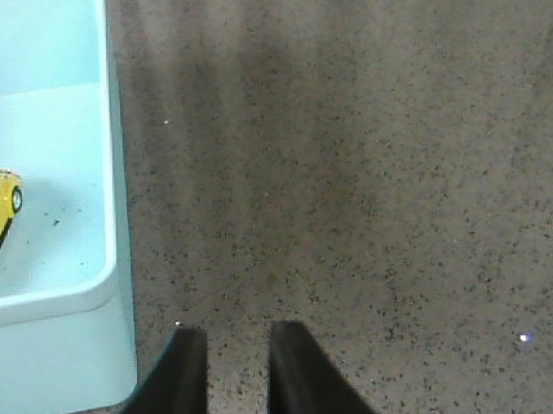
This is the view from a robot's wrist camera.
farther target (the spot at pixel [207, 205], the spot at pixel [327, 71]): spot at pixel [327, 71]
camera range gap the spot at pixel [520, 243] over the spot at pixel [107, 161] (centimeters): 10.8
the spot at pixel [31, 254] → the spot at pixel [144, 360] length (centimeters): 11.4
